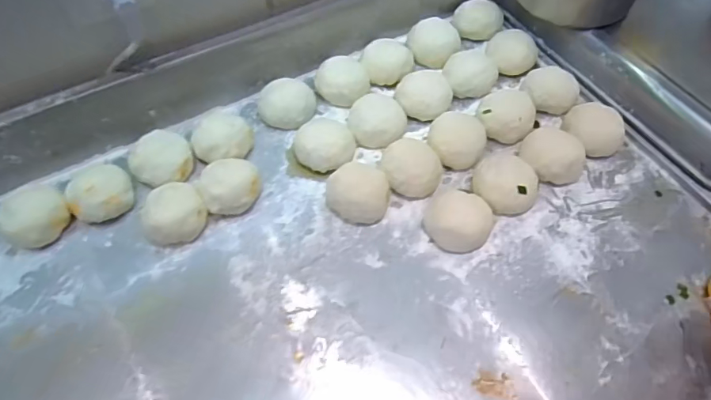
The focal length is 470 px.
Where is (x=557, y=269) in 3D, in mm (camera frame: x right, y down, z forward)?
(228, 78, 535)

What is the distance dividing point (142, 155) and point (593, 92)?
0.60 metres

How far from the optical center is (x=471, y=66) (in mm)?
646

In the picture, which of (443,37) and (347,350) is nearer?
(347,350)

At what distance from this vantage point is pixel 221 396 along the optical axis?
0.47 m

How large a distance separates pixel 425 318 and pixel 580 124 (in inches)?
12.60

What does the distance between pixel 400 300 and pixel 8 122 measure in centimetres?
46.9

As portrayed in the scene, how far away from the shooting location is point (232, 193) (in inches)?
21.79

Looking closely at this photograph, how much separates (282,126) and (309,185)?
3.74 inches

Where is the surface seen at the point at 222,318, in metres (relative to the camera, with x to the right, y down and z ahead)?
(-0.142, 0.127, 0.505)

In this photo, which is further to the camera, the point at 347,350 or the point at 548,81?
the point at 548,81

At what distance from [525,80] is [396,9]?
21.6cm

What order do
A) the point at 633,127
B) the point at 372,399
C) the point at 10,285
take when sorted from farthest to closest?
1. the point at 633,127
2. the point at 10,285
3. the point at 372,399

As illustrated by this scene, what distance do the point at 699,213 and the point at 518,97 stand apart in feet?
0.84

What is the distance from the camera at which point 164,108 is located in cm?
62.4

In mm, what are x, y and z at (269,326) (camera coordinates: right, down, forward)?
(-92, 135, 505)

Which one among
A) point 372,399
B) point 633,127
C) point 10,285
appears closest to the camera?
point 372,399

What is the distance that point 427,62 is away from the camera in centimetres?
68.4

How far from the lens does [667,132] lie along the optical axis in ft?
1.98

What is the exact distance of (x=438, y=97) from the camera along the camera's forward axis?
24.87 inches

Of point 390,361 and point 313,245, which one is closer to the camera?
point 390,361

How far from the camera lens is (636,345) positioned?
1.622 ft

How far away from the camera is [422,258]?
54.5 cm
